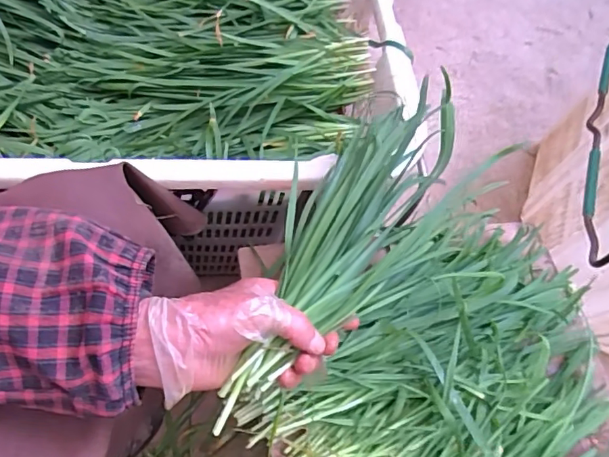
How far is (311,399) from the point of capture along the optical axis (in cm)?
45.3

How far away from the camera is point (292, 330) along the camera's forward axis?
35.6 centimetres

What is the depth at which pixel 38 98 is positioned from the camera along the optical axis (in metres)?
0.557

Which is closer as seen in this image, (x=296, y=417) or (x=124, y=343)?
(x=124, y=343)

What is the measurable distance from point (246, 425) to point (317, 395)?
68mm

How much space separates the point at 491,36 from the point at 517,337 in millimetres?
776

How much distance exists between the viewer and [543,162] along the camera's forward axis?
94.9 cm

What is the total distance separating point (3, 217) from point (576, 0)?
4.244 feet

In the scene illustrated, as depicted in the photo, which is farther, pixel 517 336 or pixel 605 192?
pixel 605 192

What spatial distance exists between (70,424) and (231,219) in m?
0.294

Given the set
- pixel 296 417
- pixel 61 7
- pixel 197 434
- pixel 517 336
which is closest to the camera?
pixel 296 417

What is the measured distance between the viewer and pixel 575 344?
56.4 centimetres

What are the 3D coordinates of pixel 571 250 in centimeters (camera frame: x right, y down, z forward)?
(33.8, 2.7, 71.3)

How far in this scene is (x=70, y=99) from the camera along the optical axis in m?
0.567

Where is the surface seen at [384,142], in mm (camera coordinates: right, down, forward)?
(63, -73, 438)

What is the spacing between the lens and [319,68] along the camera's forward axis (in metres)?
0.593

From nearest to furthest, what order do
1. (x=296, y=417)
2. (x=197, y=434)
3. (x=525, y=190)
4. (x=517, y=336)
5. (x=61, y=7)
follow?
(x=296, y=417), (x=517, y=336), (x=61, y=7), (x=197, y=434), (x=525, y=190)

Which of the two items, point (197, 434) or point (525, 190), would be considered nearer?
point (197, 434)

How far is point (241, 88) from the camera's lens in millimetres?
587

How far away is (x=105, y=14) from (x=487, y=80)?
774 millimetres

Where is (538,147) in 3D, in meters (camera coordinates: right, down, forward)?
(0.419, -0.151, 1.000)

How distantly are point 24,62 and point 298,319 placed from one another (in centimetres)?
46.3

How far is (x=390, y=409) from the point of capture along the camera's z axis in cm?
46.8
